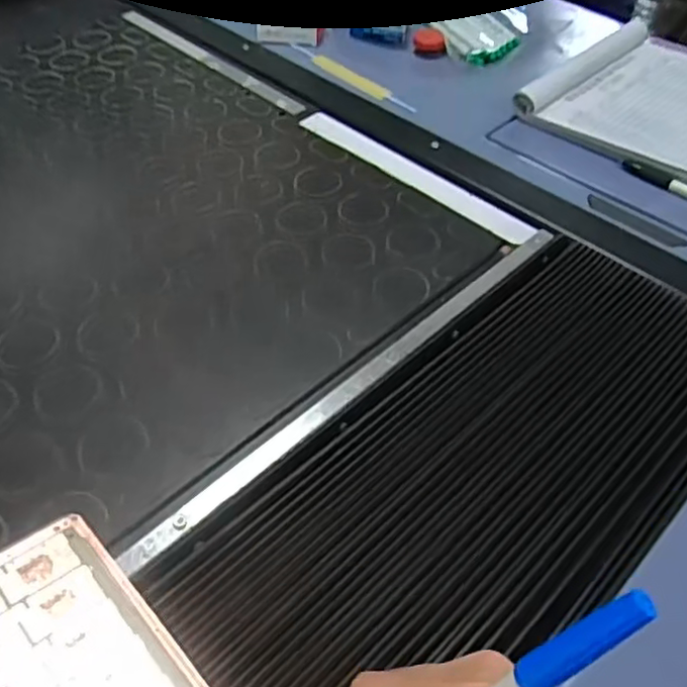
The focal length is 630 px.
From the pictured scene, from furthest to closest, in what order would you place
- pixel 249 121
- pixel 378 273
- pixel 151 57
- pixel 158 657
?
pixel 151 57 → pixel 249 121 → pixel 378 273 → pixel 158 657

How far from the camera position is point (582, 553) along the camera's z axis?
0.334 meters

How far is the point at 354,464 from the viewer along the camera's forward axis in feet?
1.216

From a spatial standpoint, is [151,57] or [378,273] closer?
[378,273]

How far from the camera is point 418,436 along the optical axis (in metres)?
0.381

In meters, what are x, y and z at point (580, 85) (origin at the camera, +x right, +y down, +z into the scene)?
(0.233, -0.254, 0.623)

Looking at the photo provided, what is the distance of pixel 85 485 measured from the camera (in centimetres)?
36.4

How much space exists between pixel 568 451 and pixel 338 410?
0.453ft

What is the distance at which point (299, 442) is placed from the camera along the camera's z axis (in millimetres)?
378

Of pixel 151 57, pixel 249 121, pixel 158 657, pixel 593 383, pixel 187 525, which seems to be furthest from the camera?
pixel 151 57

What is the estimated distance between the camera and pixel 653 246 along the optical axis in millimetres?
494

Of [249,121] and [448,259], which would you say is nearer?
[448,259]

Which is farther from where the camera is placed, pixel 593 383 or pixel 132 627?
pixel 593 383

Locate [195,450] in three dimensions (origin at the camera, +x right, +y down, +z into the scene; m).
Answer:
(-0.088, 0.064, 0.379)

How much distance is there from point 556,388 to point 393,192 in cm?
22.8

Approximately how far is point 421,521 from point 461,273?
0.660 ft

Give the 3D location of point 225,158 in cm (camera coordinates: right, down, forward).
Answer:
(-10.6, -16.8, 57.4)

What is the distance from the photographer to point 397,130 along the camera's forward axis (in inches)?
23.63

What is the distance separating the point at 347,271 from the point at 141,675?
0.296m

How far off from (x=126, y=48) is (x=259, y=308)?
1.422 feet

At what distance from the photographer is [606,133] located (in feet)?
1.894

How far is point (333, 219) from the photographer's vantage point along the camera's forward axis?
518mm

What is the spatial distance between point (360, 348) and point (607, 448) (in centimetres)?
16.5
